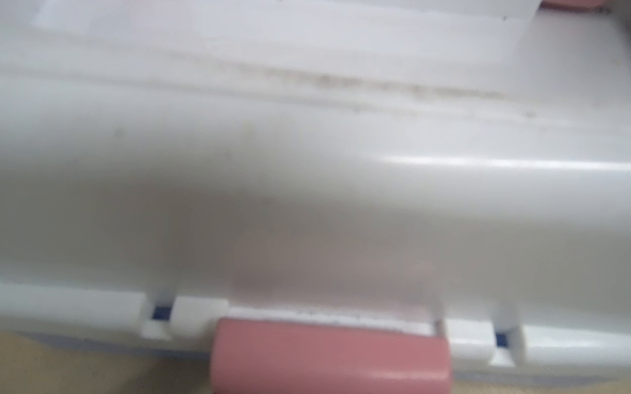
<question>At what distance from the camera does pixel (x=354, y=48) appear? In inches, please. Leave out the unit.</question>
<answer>3.0</answer>
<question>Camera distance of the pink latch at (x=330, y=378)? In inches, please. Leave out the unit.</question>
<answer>2.5</answer>
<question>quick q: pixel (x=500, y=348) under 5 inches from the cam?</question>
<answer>yep</answer>
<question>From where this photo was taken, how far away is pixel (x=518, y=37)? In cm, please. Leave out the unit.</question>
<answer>8.3</answer>
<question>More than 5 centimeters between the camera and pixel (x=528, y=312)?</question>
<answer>yep</answer>
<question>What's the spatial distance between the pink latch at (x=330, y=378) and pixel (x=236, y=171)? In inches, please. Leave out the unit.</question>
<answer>1.7</answer>
